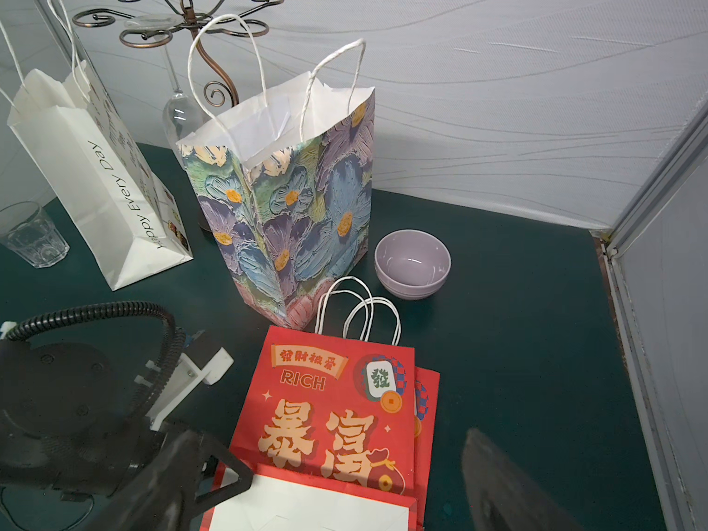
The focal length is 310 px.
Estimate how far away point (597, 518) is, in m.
0.33
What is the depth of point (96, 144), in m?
0.43
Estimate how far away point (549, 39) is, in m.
0.46
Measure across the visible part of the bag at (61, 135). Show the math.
Physical size ≈ 14.4 cm
Edges: (30, 155), (113, 105)
Apparent size = sqrt((113 - 30)^2 + (155 - 105)^2) = 97 px
